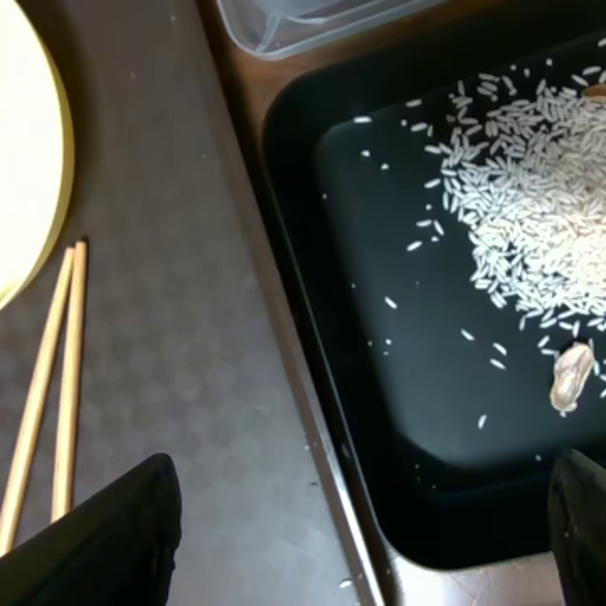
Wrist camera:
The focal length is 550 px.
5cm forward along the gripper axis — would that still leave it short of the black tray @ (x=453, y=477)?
Yes.

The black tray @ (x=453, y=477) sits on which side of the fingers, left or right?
right

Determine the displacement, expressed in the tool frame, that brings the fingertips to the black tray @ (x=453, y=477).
4.2cm right; 9.5cm down; 11.0cm forward.

